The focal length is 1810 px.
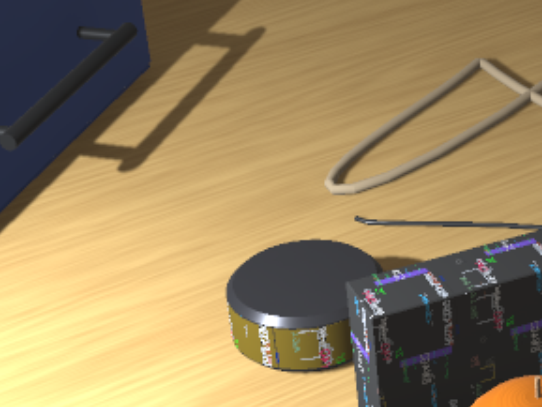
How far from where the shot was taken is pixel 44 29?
1.14 metres

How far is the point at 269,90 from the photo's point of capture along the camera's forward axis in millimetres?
1247

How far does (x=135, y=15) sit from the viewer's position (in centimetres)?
124.5

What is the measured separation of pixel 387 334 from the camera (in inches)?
33.67

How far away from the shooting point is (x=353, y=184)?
1.11 metres

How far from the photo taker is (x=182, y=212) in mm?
1114
